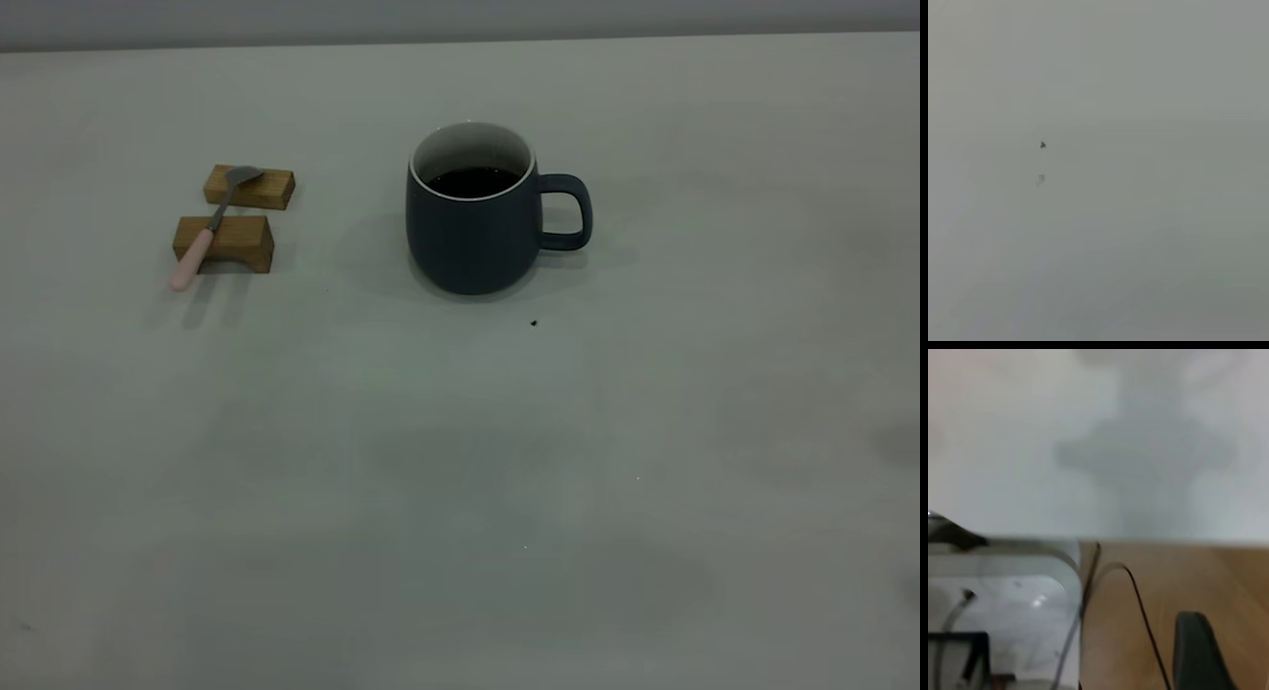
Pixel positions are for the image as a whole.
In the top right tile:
Could you estimate how far the spot at x=1031, y=2 is from the camera? [centimetres] Answer in JSON. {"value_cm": 60.7}
Could you estimate how far the spot at x=1064, y=36 is from the camera? [centimetres] Answer in JSON. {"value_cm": 59.1}
Could you estimate how far the spot at x=1038, y=325 is from the camera? [centimetres] Answer in JSON. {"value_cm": 50.1}
Could you estimate how far the spot at x=1251, y=196 is from the camera? [centimetres] Answer in JSON. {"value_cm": 52.3}
Could you estimate how far the spot at x=971, y=332 is from the camera? [centimetres] Answer in JSON. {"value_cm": 50.4}
